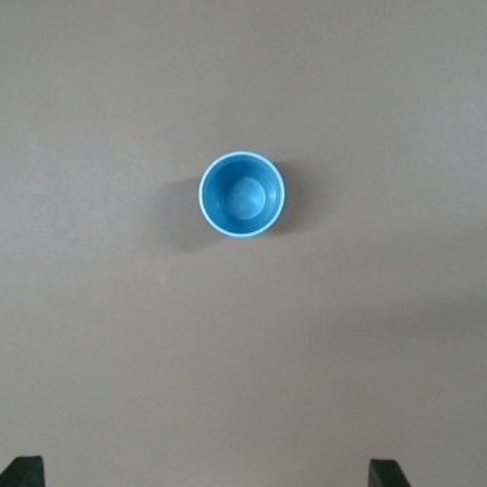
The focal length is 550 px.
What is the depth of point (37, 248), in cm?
61.1
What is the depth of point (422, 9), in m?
0.573
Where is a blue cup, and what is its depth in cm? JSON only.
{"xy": [241, 187], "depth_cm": 57.1}
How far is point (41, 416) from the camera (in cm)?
63.4
